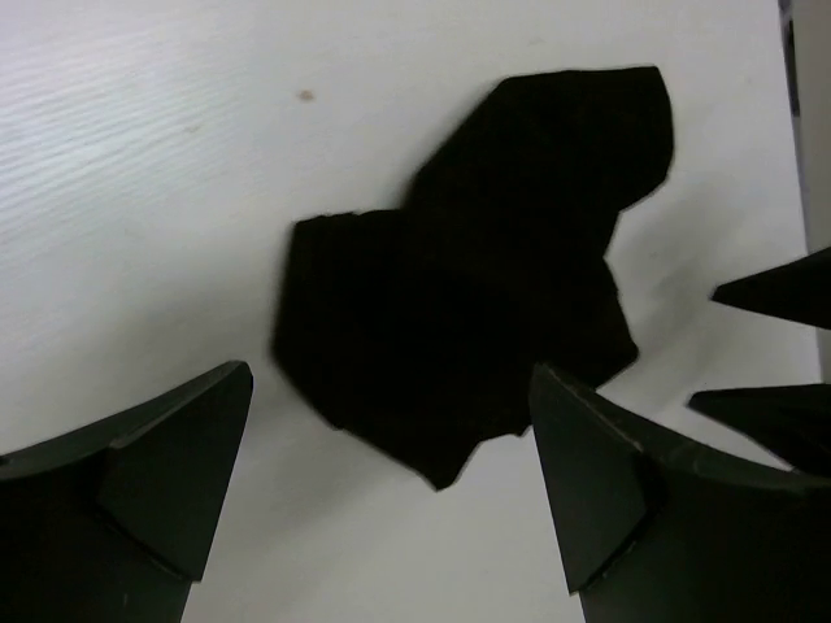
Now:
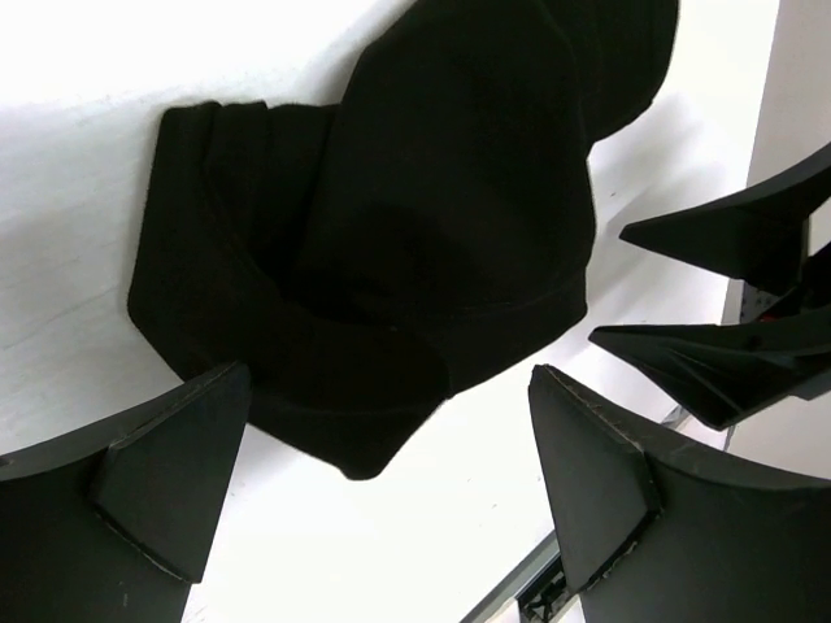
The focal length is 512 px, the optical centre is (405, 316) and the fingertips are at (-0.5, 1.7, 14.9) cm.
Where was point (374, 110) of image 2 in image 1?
[428, 207]
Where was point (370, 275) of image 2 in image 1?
[438, 324]
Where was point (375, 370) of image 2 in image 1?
[448, 395]
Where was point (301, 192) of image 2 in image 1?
[383, 267]
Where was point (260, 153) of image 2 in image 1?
[353, 243]
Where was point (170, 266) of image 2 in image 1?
[301, 320]
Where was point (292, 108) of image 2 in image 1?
[373, 213]
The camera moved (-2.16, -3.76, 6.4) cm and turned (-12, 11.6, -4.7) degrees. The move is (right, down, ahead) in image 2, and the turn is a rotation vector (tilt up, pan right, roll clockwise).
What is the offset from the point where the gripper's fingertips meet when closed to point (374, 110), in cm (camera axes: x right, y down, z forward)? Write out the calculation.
Match in image 1: (428, 207)
Lens distortion: small
With the camera's turn undone = (428, 207) rotated by (12, -11.6, 4.7) degrees = (336, 84)
Disparity in x = 336 - 374 = -38 px
Pixels from centre = 336 - 405 = -69 px
Depth = (focal length * move right - pixels from centre * move ahead) / disparity = (512 * (-2.16) - (-69) * 6.4) / (-38) = (-1105.92 - (-441.6)) / (-38) = -664.32 / (-38) = 17.5 cm
Right of the camera = (x - centre x) * depth / focal length = (374 - 405) * 17.5 / 512 = -1.1 cm
Down from the camera = (y - centre y) * depth / focal length = (110 - 316) * 17.5 / 512 = -7.0 cm
Offset = (right, down, depth) - fingertips = (-1.1, -7.0, 17.5) - (-0.5, 1.7, 14.9) = (-0.6, -8.7, 2.6) cm
Would the fingertips close on that exact spot? no
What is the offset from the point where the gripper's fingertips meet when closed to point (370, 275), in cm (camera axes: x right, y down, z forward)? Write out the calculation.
Match in image 1: (438, 324)
Lens distortion: small
With the camera's turn undone = (438, 324) rotated by (12, -11.6, 4.7) degrees = (337, 213)
Disparity in y = 213 - 275 = -62 px
Pixels from centre = 213 - 316 = -103 px
Depth = (focal length * move down - pixels from centre * move ahead) / disparity = (512 * (-3.76) - (-103) * 6.4) / (-62) = (-1925.12 - (-659.2)) / (-62) = -1265.92 / (-62) = 20.4 cm
Right of the camera = (x - centre x) * depth / focal length = (370 - 405) * 20.4 / 512 = -1.4 cm
Down from the camera = (y - centre y) * depth / focal length = (275 - 316) * 20.4 / 512 = -1.6 cm
Offset = (right, down, depth) - fingertips = (-1.4, -1.6, 20.4) - (-0.5, 1.7, 14.9) = (-0.9, -3.3, 5.5) cm
Would the fingertips close on that exact spot? no
